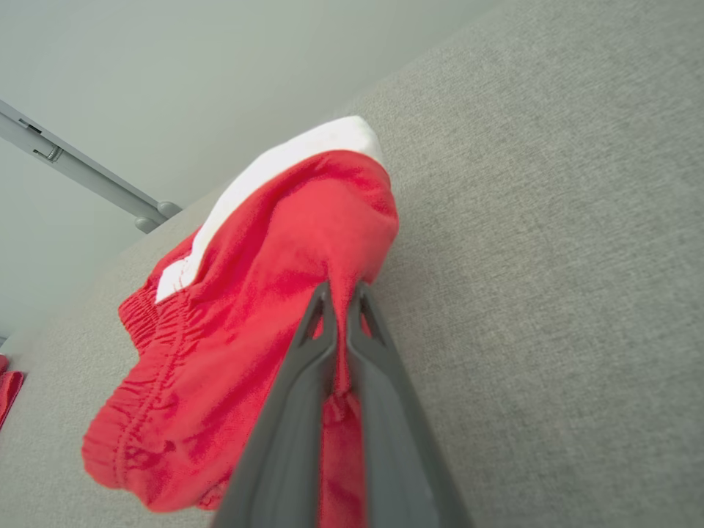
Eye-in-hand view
What's the camera depth reading for the surface at [155, 213]? Answer in cm.
Answer:
Roughly 70.5 centimetres.
how far is it the surface at [190, 197] to the surface at [576, 140]
Answer in cm.
Answer:
Estimated: 67.0 centimetres.
What is the distance between the surface at [559, 323] and the surface at [683, 460], measured point to point? Answer in cm.
Answer:
~5.1 centimetres
Please determine whether the surface at [683, 460] is closer to the camera than the surface at [559, 323].
Answer:
yep
Distance of the surface at [306, 220] relative to the surface at [610, 446]? Answer in cm.
Answer:
Straight line: 12.0 centimetres.
Answer this for the image: the surface at [576, 140] closer to the camera than the surface at [306, 220]?
Answer:
nope
how far away is the surface at [610, 446] from the camera in this shot
Answer in cm.
Answer:
11.6 centimetres.
